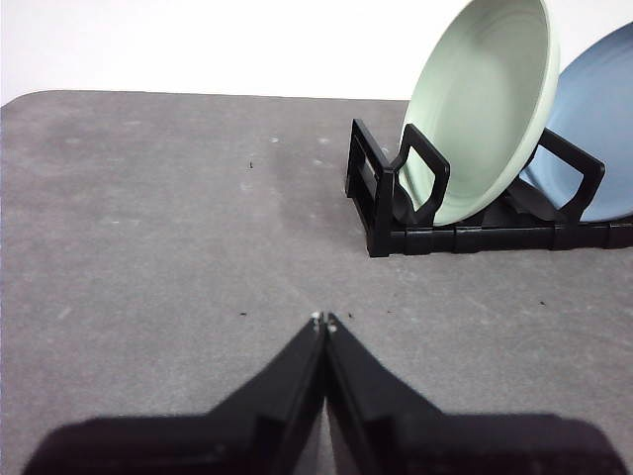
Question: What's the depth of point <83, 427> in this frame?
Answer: 5.6 centimetres

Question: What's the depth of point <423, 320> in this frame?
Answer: 31.2 centimetres

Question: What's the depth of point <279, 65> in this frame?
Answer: 73.2 centimetres

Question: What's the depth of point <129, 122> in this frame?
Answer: 59.8 centimetres

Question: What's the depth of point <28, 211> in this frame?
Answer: 39.5 centimetres

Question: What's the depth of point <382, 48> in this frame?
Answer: 74.0 centimetres

